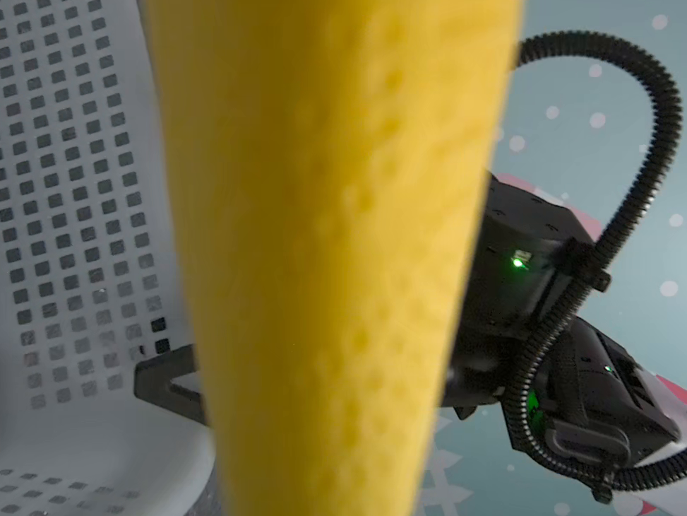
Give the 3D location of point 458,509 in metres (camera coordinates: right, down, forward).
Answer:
(0.168, 0.344, 0.756)

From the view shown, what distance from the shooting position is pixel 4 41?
0.242m

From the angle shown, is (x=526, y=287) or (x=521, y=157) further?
(x=521, y=157)

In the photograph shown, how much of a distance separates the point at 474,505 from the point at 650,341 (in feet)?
1.083

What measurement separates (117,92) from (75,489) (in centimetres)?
17.9

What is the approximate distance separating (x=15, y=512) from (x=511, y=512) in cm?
21.1

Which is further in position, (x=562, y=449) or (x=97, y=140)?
(x=562, y=449)

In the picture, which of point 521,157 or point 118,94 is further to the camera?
point 521,157

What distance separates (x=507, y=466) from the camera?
0.721 metres

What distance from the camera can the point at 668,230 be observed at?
24.57 inches

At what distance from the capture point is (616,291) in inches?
25.87

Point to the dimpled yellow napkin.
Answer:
(332, 239)

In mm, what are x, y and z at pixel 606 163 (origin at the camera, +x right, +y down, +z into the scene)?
(329, -114, 610)

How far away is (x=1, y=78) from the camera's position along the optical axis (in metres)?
0.242

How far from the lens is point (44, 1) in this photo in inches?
9.47

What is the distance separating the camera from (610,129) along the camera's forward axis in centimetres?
59.7

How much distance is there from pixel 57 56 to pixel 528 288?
27.1 cm

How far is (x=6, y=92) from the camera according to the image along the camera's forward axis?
0.244 meters
